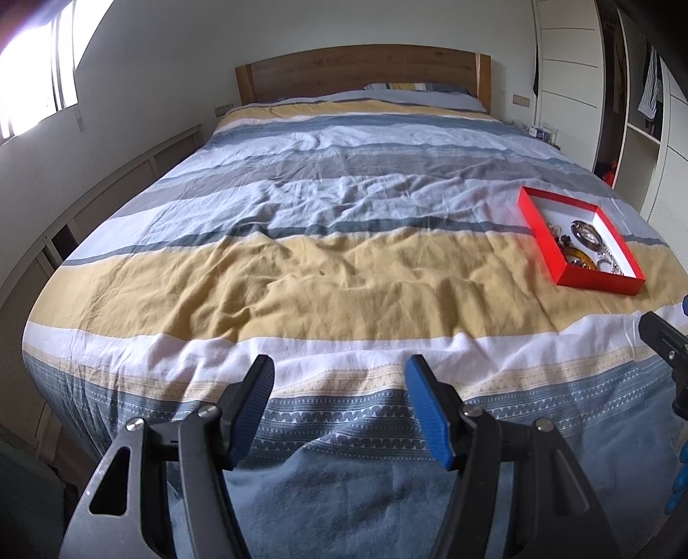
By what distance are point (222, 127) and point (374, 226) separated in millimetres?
1410

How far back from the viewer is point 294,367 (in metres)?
0.209

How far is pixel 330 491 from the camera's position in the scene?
129mm

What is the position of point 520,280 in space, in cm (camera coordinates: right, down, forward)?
(21.2, -1.1, 25.8)

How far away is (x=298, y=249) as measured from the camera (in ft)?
1.106

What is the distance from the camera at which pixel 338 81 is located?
4.640ft

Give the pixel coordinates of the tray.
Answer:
(598, 282)

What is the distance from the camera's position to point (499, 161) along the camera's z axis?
21.11 inches

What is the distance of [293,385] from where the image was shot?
199 mm

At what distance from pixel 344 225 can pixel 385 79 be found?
5.662ft

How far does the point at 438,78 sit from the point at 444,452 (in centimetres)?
208.3

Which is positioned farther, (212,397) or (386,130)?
(386,130)

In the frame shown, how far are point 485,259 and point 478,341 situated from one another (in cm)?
12.8

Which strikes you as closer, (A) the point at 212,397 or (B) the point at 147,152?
(A) the point at 212,397

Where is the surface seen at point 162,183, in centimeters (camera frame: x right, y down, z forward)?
(-59.9, -35.6, 68.8)

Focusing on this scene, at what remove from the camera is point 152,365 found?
213mm

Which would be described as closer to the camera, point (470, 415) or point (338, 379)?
point (470, 415)

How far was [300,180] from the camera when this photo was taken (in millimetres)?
500
